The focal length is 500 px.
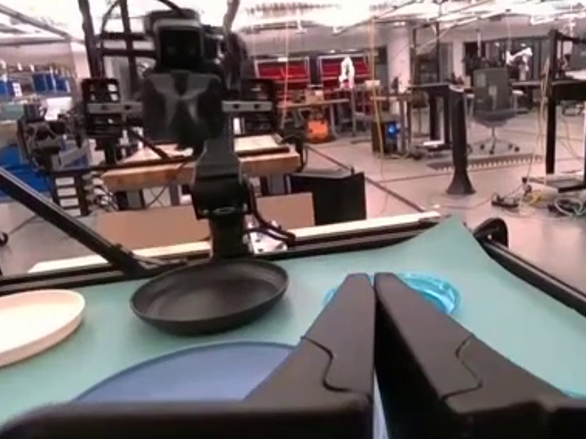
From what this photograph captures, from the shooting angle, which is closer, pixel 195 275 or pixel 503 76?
pixel 195 275

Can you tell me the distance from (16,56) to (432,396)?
5.580 metres

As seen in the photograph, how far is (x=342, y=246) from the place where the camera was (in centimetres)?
79.0

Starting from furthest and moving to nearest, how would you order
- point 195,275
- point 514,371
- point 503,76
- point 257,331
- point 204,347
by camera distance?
point 503,76
point 195,275
point 257,331
point 204,347
point 514,371

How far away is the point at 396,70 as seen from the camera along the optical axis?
16.857 feet

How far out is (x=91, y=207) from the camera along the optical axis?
7.292 feet

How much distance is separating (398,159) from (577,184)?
184.8cm

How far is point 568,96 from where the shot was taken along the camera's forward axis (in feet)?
11.964

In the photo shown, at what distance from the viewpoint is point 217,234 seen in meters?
0.761

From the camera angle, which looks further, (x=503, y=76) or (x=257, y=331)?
(x=503, y=76)

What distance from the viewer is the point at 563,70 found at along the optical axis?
374.8 centimetres

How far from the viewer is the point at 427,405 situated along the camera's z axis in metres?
0.067

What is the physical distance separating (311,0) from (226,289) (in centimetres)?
475.8

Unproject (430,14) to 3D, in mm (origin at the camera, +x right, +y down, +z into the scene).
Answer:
(1403, -2081, 4991)

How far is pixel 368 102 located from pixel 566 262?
2792 mm

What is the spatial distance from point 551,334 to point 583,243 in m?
3.068

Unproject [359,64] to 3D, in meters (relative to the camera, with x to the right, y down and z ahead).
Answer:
(0.681, -1.573, 5.031)

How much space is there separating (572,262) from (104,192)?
8.334ft

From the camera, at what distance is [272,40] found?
16.268 ft

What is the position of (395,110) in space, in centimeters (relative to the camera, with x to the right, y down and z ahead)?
(106.3, -112.8, 512.5)

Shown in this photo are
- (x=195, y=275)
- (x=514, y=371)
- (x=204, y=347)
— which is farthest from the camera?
(x=195, y=275)

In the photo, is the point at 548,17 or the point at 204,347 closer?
the point at 204,347

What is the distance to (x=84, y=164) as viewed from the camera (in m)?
2.294
